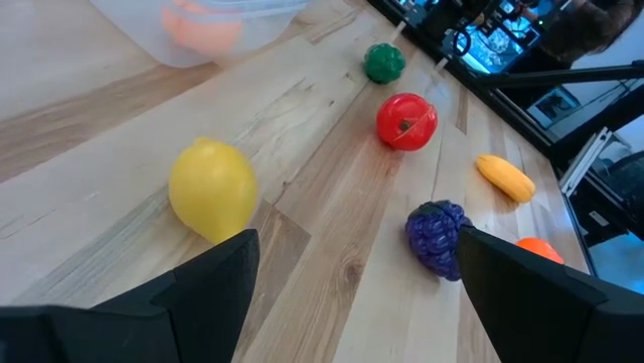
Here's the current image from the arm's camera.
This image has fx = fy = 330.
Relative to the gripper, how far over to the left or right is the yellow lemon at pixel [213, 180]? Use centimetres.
left: 6.2 centimeters
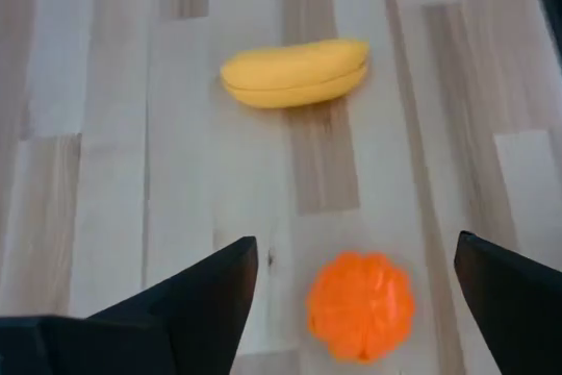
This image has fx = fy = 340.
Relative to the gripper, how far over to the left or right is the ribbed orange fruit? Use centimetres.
right: 0.7 centimeters
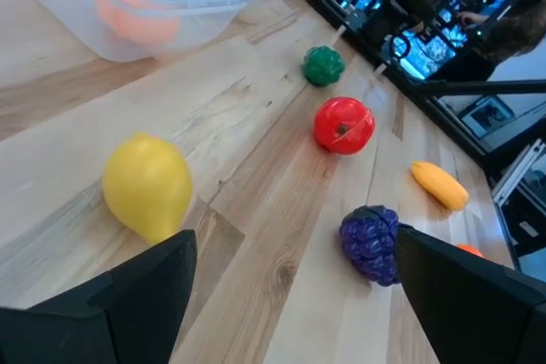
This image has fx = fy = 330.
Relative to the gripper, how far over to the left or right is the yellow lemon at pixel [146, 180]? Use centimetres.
left: 6.4 centimeters
